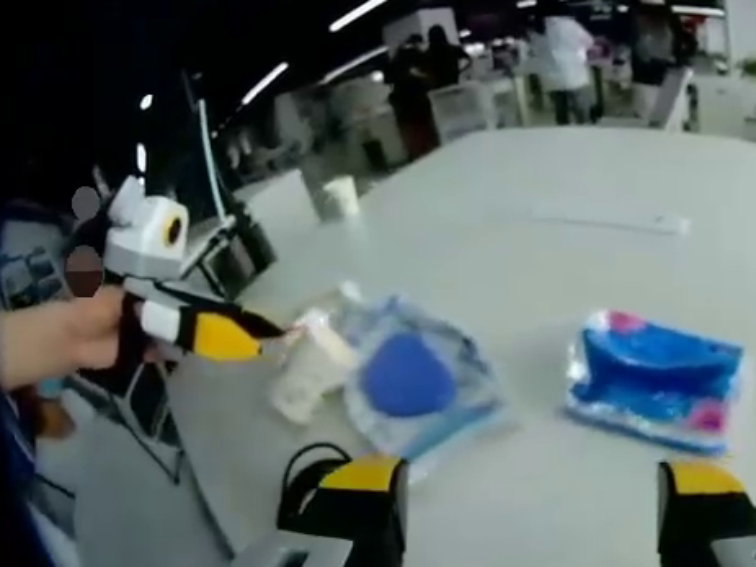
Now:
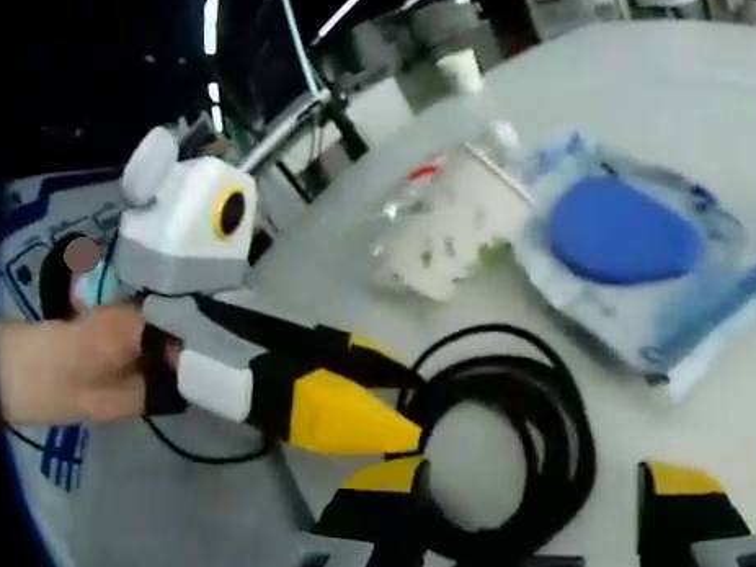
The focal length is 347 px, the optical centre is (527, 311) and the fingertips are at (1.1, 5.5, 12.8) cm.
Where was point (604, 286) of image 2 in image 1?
[390, 418]
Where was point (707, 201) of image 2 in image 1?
[469, 351]
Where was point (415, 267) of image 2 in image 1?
[288, 403]
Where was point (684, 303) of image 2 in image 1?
[431, 430]
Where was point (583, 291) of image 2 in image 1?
[376, 424]
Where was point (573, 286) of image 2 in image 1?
[372, 420]
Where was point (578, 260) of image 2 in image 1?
[378, 401]
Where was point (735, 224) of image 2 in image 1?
[480, 371]
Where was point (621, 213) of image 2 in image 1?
[409, 365]
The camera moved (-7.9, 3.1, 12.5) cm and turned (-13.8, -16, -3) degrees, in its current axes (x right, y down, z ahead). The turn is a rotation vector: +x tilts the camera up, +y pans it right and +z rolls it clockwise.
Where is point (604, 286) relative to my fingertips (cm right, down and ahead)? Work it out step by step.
Match in image 1: (390, 418)
Lens distortion: too large to triangulate
Estimated depth ≈ 18.0 cm
Right of the camera = (x - centre x) * depth / focal length = (604 - 527) * 18.0 / 347 = 4.0 cm
Down from the camera = (y - centre y) * depth / focal length = (286 - 311) * 18.0 / 347 = -1.3 cm
Offset = (right, down, depth) - fingertips = (4.0, -1.3, 18.0) - (1.1, 5.5, 12.8) = (2.9, -6.8, 5.2) cm
Would closing now pinch that exact spot? no
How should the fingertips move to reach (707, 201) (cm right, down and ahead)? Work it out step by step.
Match in image 1: (469, 351)
Lens distortion: too large to triangulate
Estimated depth ≈ 19.1 cm
Right of the camera ≈ 11.5 cm
Down from the camera ≈ -7.0 cm
Offset = (right, down, depth) - fingertips = (11.5, -7.0, 19.1) - (1.1, 5.5, 12.8) = (10.4, -12.5, 6.3) cm
Would closing now pinch that exact spot? no
